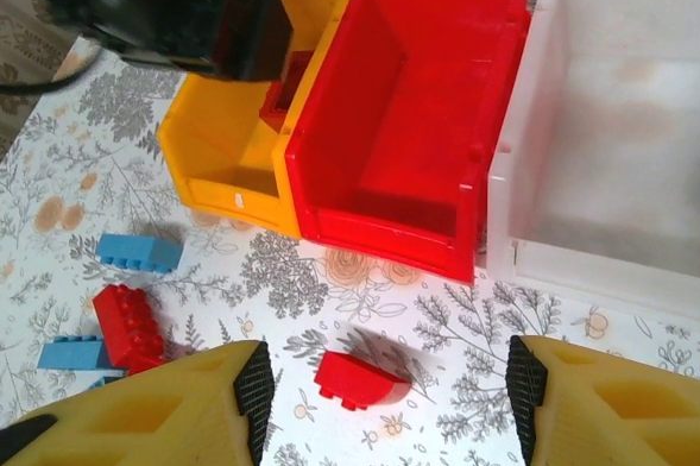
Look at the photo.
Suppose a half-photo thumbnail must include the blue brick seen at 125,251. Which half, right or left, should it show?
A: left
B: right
A
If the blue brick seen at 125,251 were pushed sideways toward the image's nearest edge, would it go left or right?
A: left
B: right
A
